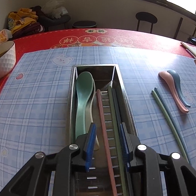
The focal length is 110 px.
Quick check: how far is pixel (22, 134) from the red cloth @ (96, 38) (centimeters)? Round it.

Straight line: 41cm.

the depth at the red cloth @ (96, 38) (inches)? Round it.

Roughly 16in.

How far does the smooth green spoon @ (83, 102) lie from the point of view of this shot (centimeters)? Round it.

Approximately 20cm.

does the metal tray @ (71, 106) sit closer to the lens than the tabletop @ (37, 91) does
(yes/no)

Yes

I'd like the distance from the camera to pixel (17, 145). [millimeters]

Around 159mm.

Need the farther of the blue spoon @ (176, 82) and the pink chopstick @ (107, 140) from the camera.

The blue spoon sits farther back.

